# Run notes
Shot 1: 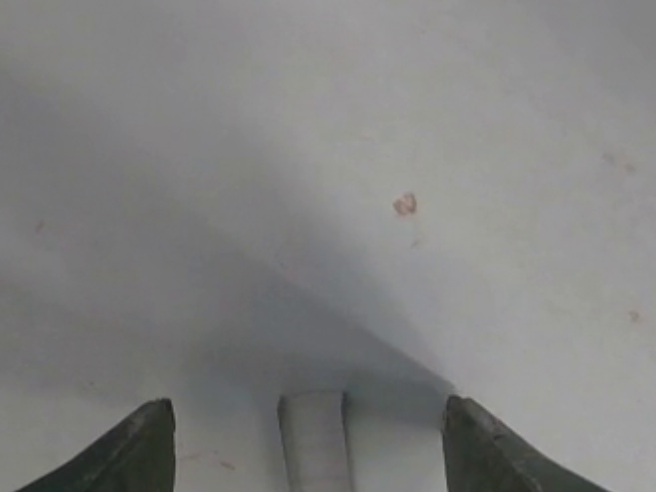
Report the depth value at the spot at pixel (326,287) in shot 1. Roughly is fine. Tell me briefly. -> About 148 mm.
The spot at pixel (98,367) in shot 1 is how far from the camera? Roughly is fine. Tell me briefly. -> 156 mm from the camera.
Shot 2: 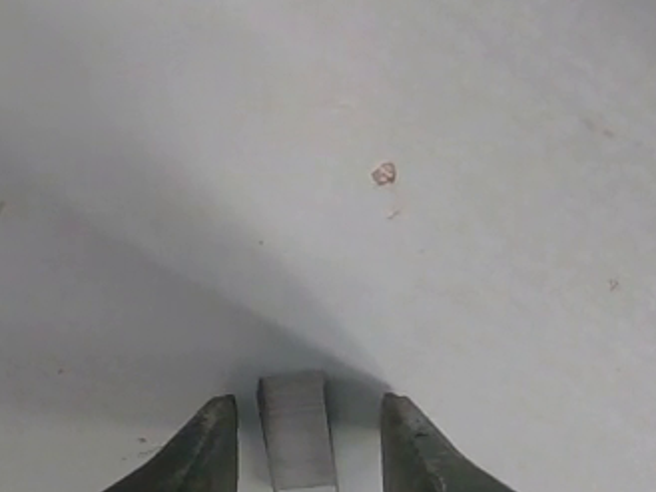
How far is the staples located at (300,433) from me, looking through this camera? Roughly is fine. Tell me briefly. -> Around 153 mm.
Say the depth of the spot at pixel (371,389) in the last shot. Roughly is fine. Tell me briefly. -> 151 mm, roughly.
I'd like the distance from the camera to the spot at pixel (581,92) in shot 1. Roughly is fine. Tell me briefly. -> 135 mm, roughly.
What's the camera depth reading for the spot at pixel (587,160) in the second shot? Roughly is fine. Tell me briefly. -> Roughly 140 mm.
